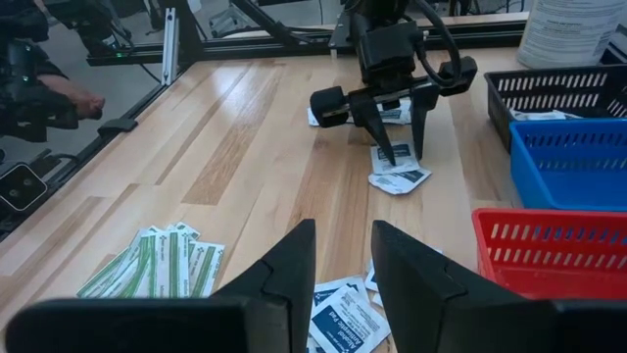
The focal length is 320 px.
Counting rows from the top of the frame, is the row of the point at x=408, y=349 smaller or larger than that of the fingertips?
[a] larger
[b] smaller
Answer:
a
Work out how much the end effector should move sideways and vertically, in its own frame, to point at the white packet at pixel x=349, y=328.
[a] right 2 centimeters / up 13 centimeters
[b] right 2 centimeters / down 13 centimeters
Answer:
b
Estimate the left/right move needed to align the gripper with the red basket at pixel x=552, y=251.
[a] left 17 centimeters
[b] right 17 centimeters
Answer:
b
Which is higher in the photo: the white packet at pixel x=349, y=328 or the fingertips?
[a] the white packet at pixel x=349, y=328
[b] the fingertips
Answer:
b
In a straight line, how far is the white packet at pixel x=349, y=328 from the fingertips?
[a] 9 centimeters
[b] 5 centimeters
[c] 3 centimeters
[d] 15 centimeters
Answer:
d
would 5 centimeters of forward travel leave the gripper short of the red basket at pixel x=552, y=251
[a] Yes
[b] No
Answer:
a
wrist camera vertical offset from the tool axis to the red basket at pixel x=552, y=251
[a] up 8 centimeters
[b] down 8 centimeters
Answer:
b
